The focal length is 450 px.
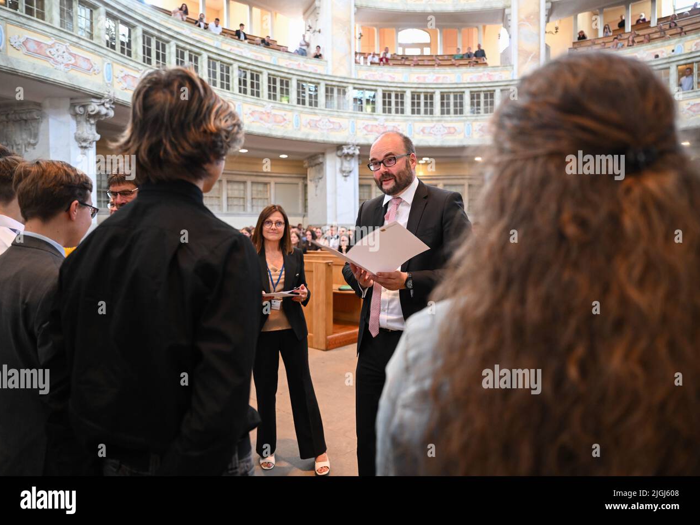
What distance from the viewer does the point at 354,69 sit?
18250 mm

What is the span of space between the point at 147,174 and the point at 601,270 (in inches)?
46.0

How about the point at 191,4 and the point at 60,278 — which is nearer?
the point at 60,278

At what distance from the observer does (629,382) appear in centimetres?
65

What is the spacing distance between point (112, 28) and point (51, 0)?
6.89 feet

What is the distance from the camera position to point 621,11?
73.8 feet

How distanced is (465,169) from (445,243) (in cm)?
1986

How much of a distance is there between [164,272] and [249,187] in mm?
19975

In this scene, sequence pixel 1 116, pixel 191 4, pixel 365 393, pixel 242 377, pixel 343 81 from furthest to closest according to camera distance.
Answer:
1. pixel 191 4
2. pixel 343 81
3. pixel 1 116
4. pixel 365 393
5. pixel 242 377

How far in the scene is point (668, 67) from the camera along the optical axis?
1612cm

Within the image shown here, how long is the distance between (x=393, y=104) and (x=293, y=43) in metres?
6.85

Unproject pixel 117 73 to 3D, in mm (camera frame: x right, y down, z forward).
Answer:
(-5905, -4809, 11528)

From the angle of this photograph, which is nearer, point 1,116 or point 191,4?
point 1,116

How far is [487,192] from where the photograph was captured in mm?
785

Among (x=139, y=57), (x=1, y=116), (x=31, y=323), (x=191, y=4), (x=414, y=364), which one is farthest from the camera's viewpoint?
(x=191, y=4)

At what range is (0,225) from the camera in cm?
240

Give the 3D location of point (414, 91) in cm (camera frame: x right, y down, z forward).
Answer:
(269, -714, 1900)

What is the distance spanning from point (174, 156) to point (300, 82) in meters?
17.3

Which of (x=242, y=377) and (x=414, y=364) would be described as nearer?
(x=414, y=364)

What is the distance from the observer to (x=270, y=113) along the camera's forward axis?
16342mm

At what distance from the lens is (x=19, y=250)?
1.84 meters

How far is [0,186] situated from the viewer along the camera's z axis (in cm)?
243

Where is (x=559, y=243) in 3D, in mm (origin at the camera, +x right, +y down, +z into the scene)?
(316, -29, 686)
